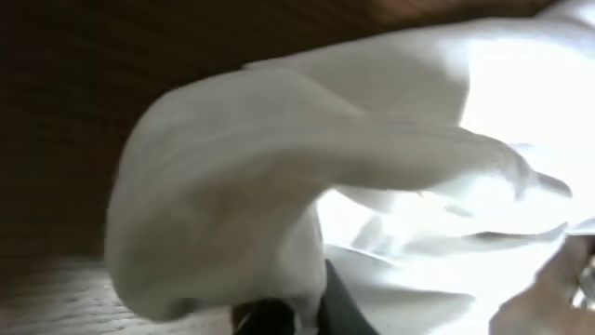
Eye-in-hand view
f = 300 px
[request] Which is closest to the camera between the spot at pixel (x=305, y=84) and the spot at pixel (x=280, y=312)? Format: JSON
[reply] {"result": "spot at pixel (x=280, y=312)"}
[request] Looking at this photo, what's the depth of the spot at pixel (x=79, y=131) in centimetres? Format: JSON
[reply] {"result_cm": 6.4}
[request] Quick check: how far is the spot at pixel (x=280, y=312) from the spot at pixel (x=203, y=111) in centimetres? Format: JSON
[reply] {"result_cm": 4.9}
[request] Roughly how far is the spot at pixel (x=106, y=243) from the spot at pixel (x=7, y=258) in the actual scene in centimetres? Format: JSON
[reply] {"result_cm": 1.8}
